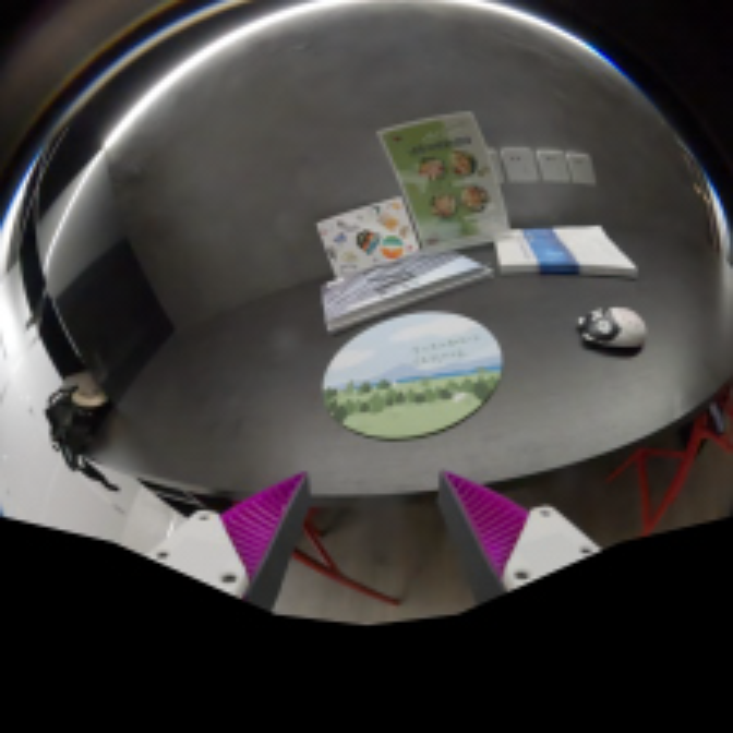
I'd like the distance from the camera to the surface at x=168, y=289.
808 mm
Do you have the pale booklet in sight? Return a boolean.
True
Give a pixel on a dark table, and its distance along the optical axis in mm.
x=230, y=345, 592 mm
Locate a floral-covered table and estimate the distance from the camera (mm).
I'd need a view that shows the floral-covered table, and this one doesn't.
